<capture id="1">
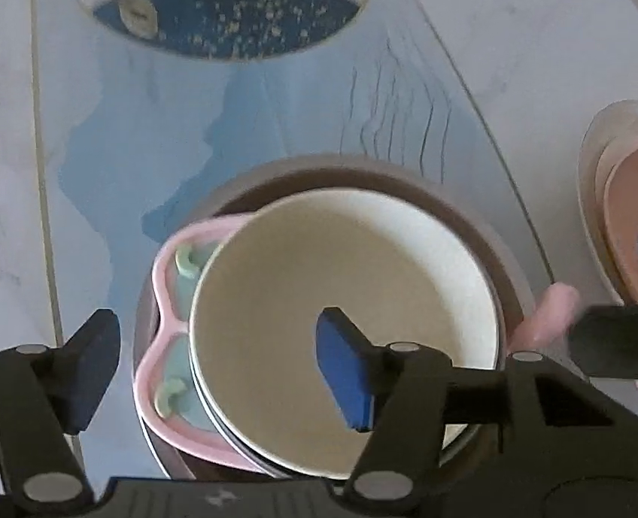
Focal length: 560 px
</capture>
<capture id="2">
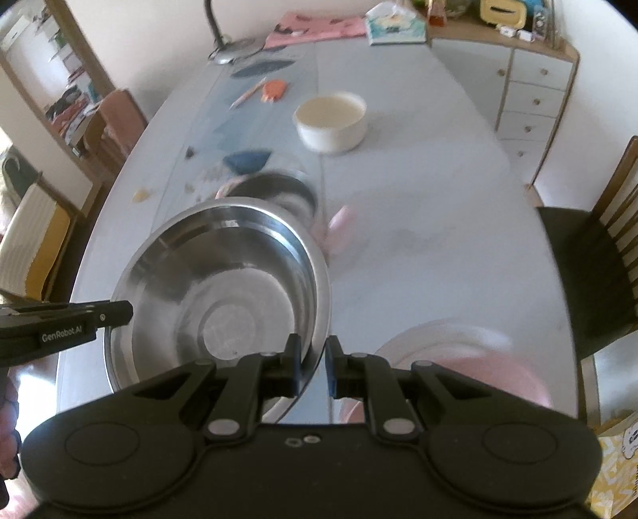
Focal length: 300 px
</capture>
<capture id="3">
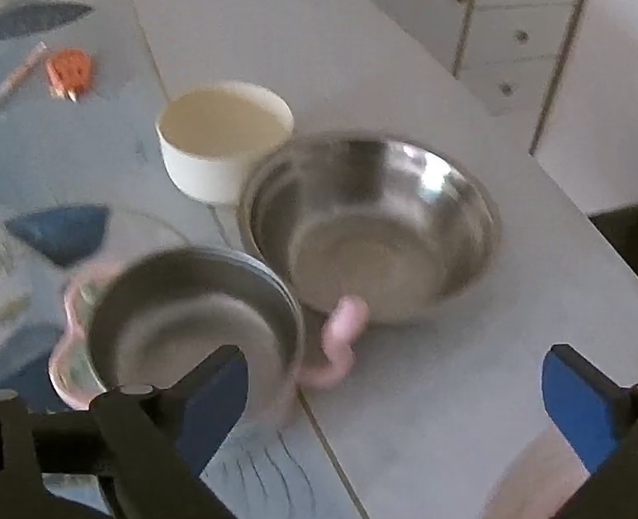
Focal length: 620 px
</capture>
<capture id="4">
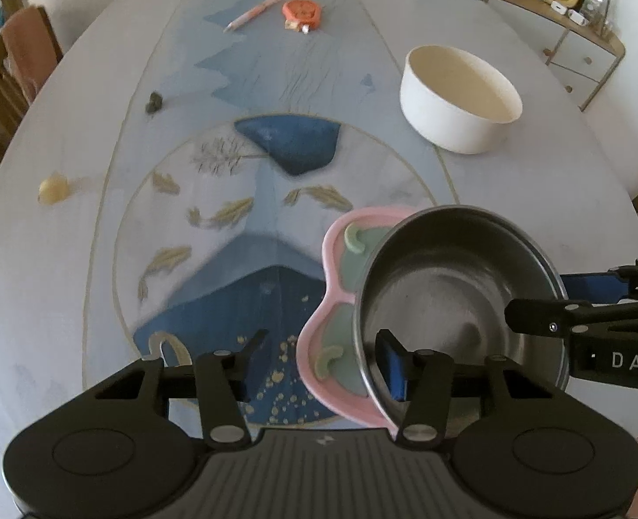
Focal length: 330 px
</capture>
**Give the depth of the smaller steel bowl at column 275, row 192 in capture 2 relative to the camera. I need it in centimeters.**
Its depth is about 35.1 centimetres.

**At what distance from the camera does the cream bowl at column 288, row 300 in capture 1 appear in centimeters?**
About 21.8 centimetres from the camera.

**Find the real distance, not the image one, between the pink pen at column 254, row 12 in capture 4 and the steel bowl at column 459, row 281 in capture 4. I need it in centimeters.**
About 42.2 centimetres apart.

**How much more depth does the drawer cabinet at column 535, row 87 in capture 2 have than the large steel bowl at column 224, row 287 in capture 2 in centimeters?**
By about 45.7 centimetres.

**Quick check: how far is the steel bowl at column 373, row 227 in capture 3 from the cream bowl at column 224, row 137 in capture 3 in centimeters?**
Just about 15.8 centimetres.

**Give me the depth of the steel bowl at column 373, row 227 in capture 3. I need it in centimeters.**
49.6 centimetres.

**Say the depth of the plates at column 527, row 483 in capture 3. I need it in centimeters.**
About 32.1 centimetres from the camera.

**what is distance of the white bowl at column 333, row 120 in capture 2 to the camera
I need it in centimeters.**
I'd say 44.8 centimetres.

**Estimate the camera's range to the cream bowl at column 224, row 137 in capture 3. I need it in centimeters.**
Estimated at 53.8 centimetres.

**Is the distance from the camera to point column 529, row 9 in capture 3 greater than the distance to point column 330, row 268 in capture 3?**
yes

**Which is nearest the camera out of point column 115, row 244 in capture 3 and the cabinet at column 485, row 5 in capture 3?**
point column 115, row 244 in capture 3

